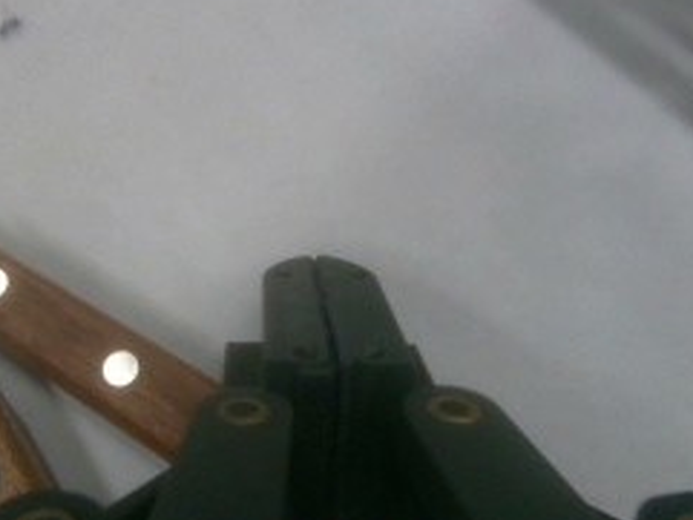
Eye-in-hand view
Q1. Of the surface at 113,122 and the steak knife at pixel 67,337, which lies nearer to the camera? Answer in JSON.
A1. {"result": "steak knife at pixel 67,337"}

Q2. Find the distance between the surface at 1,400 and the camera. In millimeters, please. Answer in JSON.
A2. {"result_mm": 93}

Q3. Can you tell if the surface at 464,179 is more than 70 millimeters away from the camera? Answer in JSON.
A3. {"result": true}

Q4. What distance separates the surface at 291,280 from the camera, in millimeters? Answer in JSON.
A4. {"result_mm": 96}

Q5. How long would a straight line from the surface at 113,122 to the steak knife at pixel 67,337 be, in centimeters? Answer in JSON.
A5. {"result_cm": 5.4}

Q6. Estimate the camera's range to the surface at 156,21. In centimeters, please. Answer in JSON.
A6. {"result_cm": 12.5}

